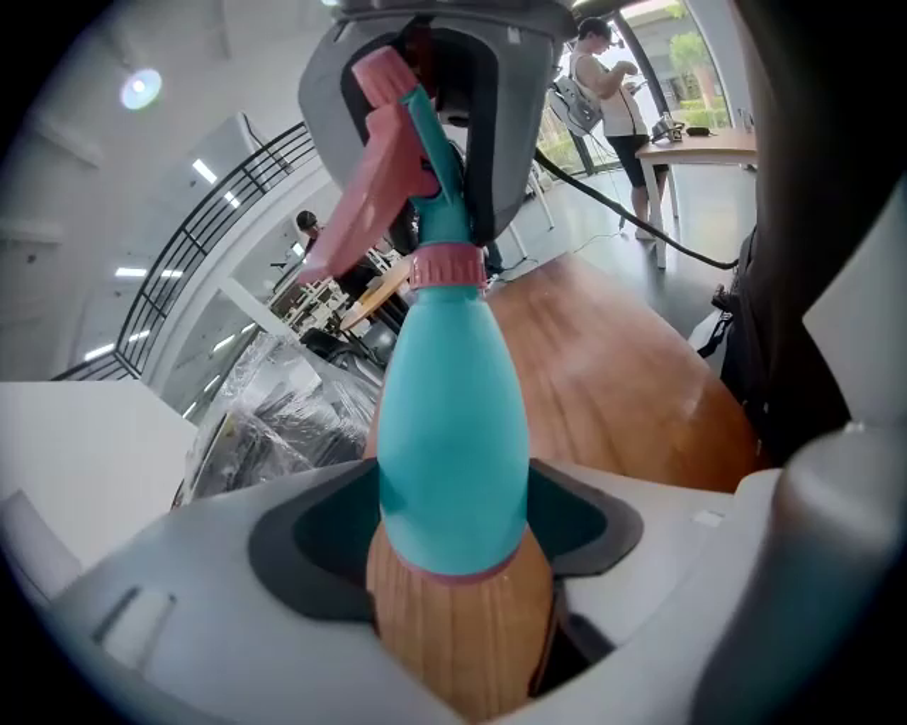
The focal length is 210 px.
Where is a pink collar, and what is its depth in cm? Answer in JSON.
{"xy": [449, 266], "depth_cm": 6.5}
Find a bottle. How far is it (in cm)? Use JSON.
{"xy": [449, 453], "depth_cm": 6.3}
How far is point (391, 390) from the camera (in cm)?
7.0
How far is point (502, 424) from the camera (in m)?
0.07
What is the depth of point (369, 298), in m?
1.58
